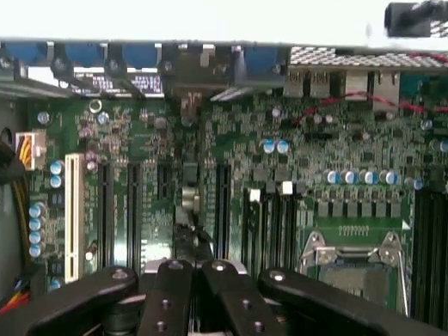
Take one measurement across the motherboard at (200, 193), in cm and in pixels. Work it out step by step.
Actual size ≈ 27.5 cm
Endpoints: (31, 193), (420, 193)
Size in pixels = 420 − 31 = 389 px
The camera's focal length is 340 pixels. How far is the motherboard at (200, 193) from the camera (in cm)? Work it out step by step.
Distance from the camera = focal length × actual size / size in pixels = 340 × 27.5 / 389 = 24.0 cm
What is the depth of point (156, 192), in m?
0.238
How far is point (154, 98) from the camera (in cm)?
23.6
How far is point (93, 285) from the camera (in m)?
0.094
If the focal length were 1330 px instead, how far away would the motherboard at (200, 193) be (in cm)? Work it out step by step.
Distance from the camera = focal length × actual size / size in pixels = 1330 × 27.5 / 389 = 94.0 cm
